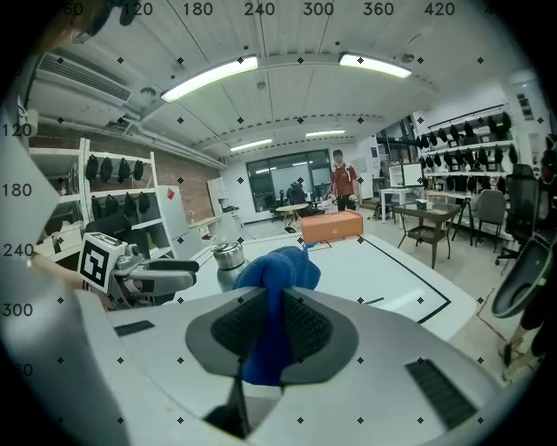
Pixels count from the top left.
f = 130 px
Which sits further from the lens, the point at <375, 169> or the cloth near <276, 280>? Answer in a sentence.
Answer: It's the point at <375, 169>.
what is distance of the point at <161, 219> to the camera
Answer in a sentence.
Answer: It's roughly 150 centimetres from the lens.
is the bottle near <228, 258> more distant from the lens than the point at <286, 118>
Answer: No.
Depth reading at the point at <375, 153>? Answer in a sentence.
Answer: It's roughly 440 centimetres from the lens.
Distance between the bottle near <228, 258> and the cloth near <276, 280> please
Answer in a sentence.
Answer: The distance is about 14 centimetres.
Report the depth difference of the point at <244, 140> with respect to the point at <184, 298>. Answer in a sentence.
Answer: I'd say 347 centimetres.
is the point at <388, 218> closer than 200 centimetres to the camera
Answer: No.
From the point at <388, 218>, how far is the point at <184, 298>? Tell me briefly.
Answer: Estimated: 401 centimetres.
